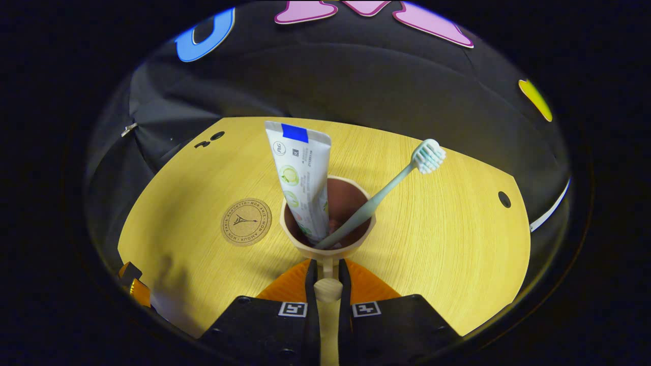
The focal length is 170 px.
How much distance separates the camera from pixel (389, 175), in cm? 27.4 cm
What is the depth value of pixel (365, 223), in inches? 5.0 in
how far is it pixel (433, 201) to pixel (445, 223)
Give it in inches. 1.9 in
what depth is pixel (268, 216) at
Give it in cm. 22.2 cm
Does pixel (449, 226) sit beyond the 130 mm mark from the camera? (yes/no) yes
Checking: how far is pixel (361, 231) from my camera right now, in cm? 12.8 cm
